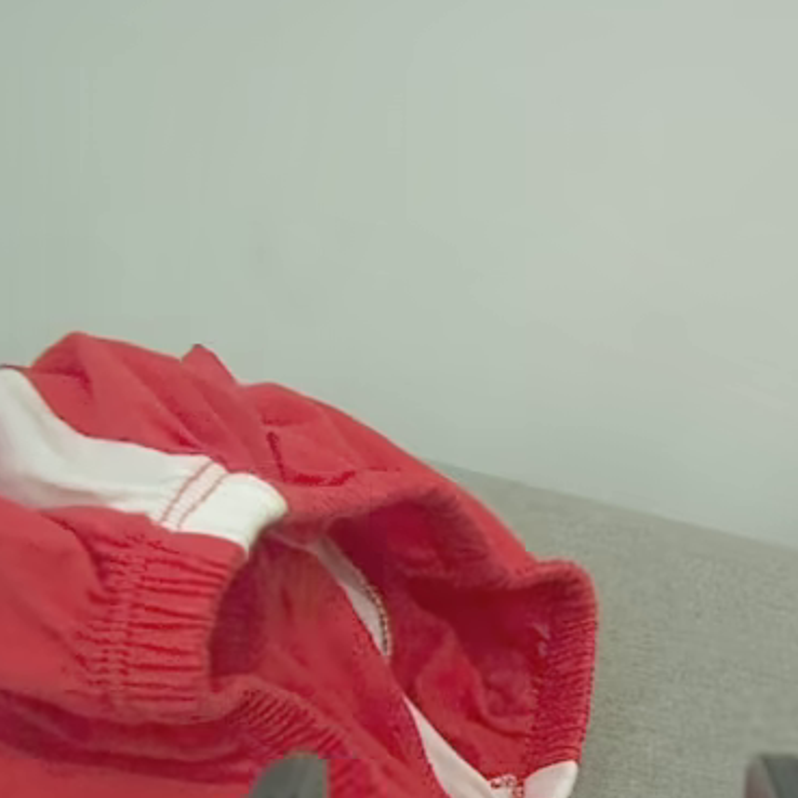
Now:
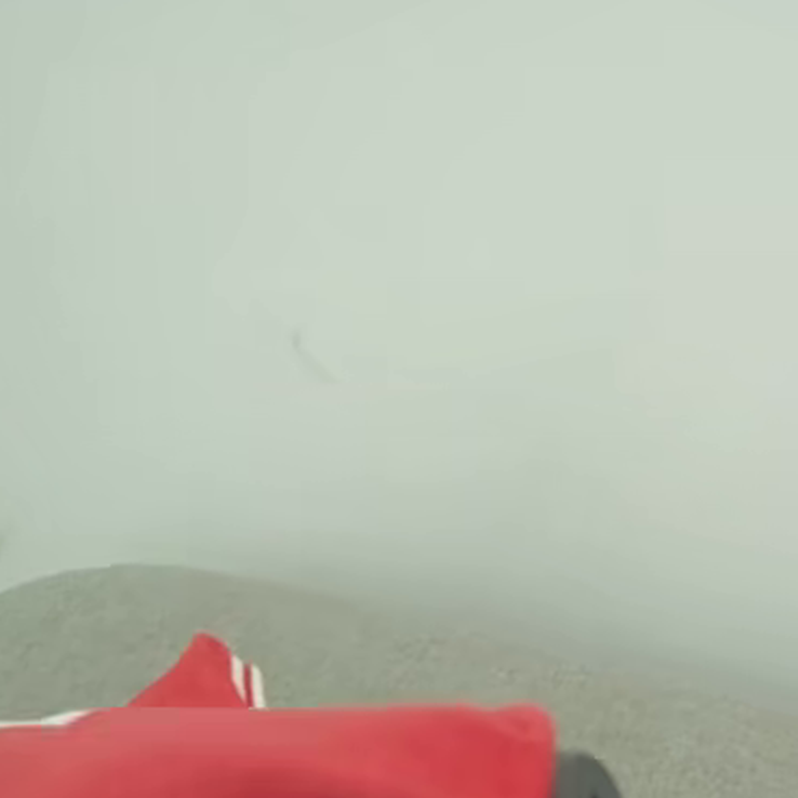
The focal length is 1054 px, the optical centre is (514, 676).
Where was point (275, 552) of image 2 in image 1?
hidden
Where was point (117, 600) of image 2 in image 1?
hidden
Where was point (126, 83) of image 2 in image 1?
[125, 28]
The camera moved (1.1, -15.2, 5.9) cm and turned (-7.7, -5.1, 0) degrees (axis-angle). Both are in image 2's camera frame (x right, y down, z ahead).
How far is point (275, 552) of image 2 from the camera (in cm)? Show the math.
In image 1: hidden, so can't triangulate
Depth ~ 59.7 cm
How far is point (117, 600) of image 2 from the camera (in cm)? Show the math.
In image 1: hidden, so can't triangulate
Depth ~ 40.7 cm
